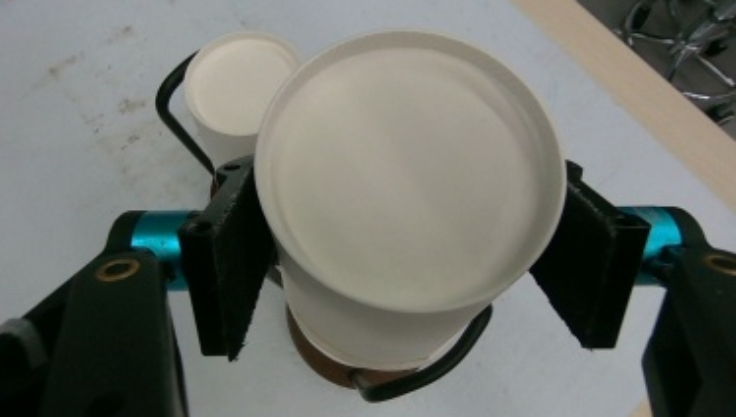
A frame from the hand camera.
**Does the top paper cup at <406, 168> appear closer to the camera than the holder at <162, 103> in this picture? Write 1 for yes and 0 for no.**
1

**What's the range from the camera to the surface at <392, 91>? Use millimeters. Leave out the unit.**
99

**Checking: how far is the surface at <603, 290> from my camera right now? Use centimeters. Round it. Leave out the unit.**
8

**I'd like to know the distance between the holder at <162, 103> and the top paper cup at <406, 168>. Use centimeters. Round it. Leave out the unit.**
16

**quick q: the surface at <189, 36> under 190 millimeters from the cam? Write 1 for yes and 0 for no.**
0

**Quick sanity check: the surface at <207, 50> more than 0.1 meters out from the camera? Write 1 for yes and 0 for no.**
1

